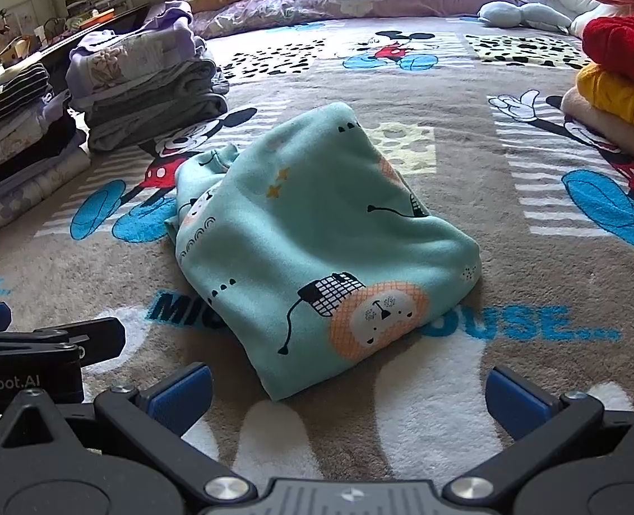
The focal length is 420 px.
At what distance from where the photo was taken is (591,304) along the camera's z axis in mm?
257

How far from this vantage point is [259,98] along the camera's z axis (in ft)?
2.188

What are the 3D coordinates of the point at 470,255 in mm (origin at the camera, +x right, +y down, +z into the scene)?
(108, -2, 282)

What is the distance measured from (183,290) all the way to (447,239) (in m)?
0.219

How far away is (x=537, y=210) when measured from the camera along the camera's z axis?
342 millimetres

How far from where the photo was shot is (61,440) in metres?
0.063

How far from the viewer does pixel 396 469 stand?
20.8 centimetres

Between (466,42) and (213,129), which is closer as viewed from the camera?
(213,129)

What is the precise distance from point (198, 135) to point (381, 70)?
339 millimetres

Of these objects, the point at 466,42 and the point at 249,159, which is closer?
the point at 249,159

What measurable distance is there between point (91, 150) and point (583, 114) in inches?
30.77

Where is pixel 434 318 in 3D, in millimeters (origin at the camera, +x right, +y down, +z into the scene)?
(79, 41, 273)

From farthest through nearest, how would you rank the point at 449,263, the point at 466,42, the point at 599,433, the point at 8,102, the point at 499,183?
the point at 466,42, the point at 8,102, the point at 499,183, the point at 449,263, the point at 599,433

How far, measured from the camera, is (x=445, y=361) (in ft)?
0.831

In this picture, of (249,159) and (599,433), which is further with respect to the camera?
(249,159)

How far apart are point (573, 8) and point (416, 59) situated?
0.678 m

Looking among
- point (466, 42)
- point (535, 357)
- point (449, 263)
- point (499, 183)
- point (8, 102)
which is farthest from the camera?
point (466, 42)

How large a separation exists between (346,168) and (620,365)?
0.782ft

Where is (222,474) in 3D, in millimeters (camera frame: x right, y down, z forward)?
(-16, 36, 61)

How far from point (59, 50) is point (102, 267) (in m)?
1.471

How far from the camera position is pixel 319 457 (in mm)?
222

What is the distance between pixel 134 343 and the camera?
31.0 cm

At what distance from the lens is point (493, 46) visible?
0.756 metres
